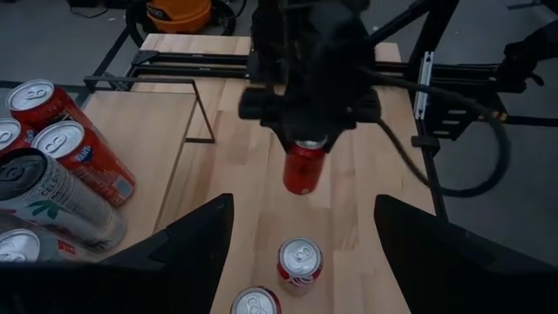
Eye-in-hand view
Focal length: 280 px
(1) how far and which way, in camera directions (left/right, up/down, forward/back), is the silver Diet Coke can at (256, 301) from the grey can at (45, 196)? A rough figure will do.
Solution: Right: 18 centimetres, then down: 14 centimetres, then forward: 9 centimetres.
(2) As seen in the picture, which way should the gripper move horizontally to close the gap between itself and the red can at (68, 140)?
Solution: Left.
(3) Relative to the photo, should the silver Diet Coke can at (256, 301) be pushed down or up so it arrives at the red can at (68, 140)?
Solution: Up.
